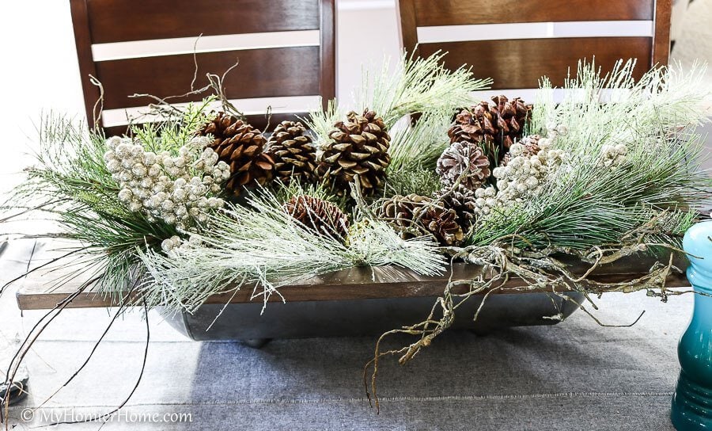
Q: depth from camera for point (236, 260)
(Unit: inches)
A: about 43.2 in
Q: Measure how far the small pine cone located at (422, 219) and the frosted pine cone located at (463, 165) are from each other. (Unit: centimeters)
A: about 11.7 cm
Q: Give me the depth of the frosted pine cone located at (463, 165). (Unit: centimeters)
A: about 127.1 cm
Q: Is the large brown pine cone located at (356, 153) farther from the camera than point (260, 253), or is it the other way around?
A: the large brown pine cone located at (356, 153)
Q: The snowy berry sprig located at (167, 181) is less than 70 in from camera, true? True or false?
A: true
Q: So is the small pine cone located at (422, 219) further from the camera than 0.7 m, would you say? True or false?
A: true
